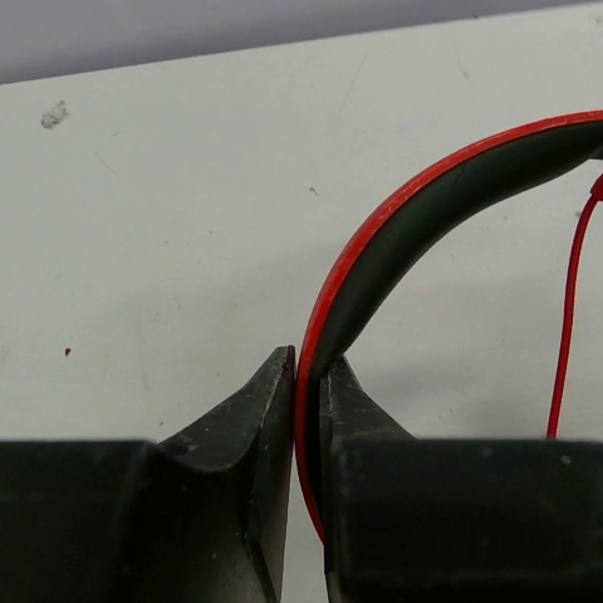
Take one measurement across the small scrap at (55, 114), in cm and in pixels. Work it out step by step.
Actual size ≈ 2.8 cm
Edge pixels: (41, 125), (65, 107)
Size in the image = √((65 − 41)² + (125 − 107)²) = 30 px
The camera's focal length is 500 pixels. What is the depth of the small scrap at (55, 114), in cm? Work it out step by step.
Distance from the camera = focal length × actual size ÷ size in the image = 500 × 2.8 ÷ 30 = 46.7 cm
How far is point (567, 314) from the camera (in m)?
0.34
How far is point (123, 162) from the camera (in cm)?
43.3
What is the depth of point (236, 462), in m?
0.06
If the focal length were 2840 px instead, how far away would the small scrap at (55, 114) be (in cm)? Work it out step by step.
Distance from the camera = focal length × actual size ÷ size in the image = 2840 × 2.8 ÷ 30 = 265.1 cm
